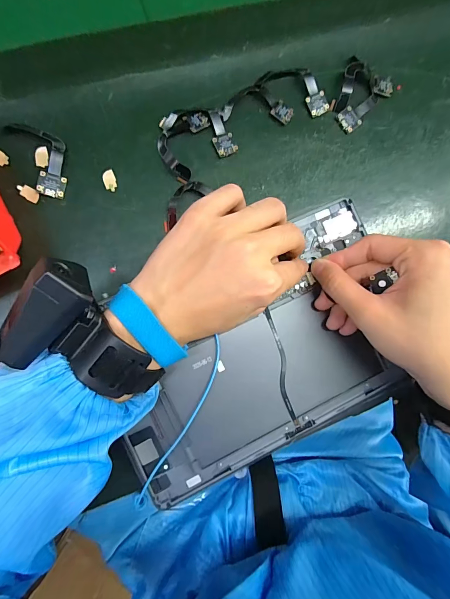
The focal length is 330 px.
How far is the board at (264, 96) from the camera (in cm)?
30.6
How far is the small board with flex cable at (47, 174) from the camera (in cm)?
27.7
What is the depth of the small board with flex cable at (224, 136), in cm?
30.0
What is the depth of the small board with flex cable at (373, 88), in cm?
31.7
